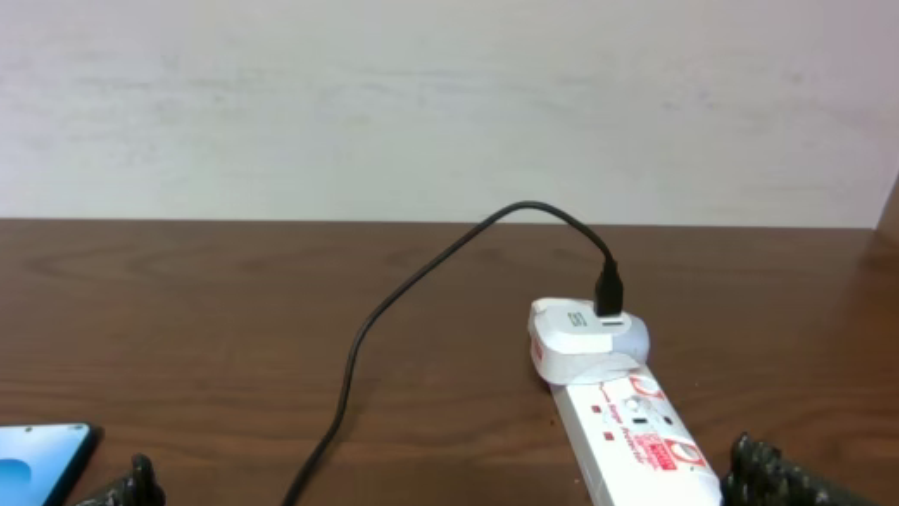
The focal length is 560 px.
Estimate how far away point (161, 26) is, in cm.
51.3
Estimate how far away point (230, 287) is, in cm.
49.1
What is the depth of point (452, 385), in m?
0.384
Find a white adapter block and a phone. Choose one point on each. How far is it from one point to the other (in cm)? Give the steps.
White adapter block: pixel (653, 482), depth ~ 28.2 cm
Phone: pixel (0, 477), depth ~ 29.5 cm
Offset across the image ~ 34.1 cm
Depth offset = 29.5 - 28.2 = 1.3 cm
Straight-line distance = sqrt(offset across the image**2 + depth offset**2) = sqrt(34.1**2 + 1.3**2) = 34.1 cm
